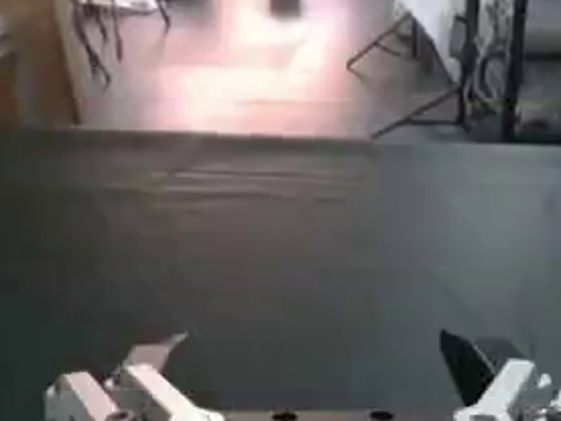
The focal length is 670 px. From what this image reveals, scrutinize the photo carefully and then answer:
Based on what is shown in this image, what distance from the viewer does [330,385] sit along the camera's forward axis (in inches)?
12.96

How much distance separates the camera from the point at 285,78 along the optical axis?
3.383m

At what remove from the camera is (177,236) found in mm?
457

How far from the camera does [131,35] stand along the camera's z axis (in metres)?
4.264

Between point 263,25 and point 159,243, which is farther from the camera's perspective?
point 263,25

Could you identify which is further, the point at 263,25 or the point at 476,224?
the point at 263,25

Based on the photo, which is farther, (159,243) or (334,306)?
(159,243)

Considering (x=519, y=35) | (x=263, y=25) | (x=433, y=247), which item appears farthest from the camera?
(x=263, y=25)

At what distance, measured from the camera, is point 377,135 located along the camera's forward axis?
2637mm

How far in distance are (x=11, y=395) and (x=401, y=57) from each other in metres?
3.439

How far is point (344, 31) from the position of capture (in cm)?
412.2

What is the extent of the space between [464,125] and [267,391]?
2255 mm

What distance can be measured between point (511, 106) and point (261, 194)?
1.924m

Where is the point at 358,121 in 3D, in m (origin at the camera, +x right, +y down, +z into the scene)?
(0.335, -0.383, 2.820)

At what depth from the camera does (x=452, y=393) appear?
1.054 feet

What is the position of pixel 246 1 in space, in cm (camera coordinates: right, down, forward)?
(-25.1, -158.0, 495.2)

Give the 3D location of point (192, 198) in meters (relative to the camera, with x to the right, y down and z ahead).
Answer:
(-0.067, -0.010, 0.503)

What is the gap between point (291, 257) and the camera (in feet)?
1.404

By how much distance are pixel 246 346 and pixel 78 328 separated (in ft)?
0.321

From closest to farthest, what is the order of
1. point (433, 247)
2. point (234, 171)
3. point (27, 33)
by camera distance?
1. point (433, 247)
2. point (234, 171)
3. point (27, 33)

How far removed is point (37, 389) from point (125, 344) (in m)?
0.049

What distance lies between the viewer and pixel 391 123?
2.768 m

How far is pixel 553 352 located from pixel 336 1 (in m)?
4.768
